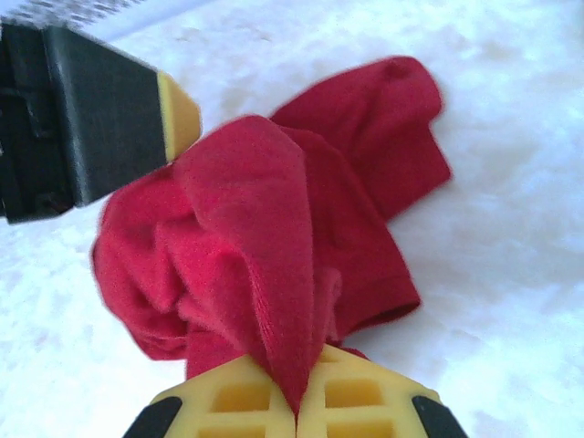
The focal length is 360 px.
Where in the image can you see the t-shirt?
(255, 227)

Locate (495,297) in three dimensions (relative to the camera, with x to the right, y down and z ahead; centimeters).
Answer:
(13.7, 5.1, 24.1)

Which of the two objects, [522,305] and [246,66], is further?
[246,66]

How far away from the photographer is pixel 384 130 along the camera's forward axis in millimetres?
291

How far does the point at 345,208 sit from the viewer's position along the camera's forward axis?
0.889 ft

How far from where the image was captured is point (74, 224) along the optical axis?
48.3cm

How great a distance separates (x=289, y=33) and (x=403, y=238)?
303 millimetres

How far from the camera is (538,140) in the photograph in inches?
10.49

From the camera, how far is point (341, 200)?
10.75 inches

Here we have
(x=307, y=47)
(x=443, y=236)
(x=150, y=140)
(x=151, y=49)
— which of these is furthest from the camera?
(x=151, y=49)

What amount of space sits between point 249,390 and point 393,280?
0.195 metres

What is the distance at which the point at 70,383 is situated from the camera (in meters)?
0.377

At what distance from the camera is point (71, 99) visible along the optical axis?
116mm

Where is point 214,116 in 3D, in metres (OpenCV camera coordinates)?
(-0.095, -0.131, 0.439)

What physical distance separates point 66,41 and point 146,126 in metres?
0.035

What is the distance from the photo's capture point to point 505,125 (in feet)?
0.923

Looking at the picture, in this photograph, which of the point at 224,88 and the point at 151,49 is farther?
the point at 151,49

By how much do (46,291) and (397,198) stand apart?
0.447 meters
